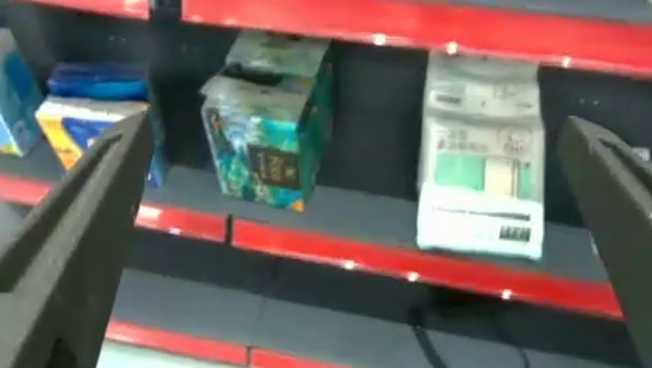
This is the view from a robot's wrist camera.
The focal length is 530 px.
Q1. Point <482, 119> from point <524, 140>, distance (centimeters)? Round it.
A1. Estimated: 7 centimeters.

Q2. Could you estimate how far point <546, 265> is from the camera (centimeters)? Round it.
A2. Its depth is about 76 centimeters.

Q3. Compute the norm of the vector from point <249, 275> to point <546, 265>. I need it in centimeters. Round it.
A3. Approximately 66 centimeters.

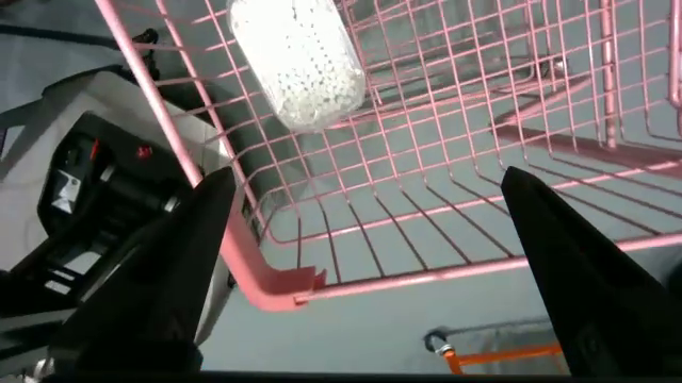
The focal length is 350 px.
Q4. Point <21, 79> from point <448, 285>, distance (centimeters)? Round it.
A4. Estimated: 131 centimeters.

Q5. Could you estimate how far point <107, 100> is from the camera (centimeters)? Round it.
A5. Its depth is about 68 centimeters.

Q6. Compute the norm of the vector from point <428, 242> to point <534, 309>. I need it in centimeters. Round it.
A6. Approximately 46 centimeters.

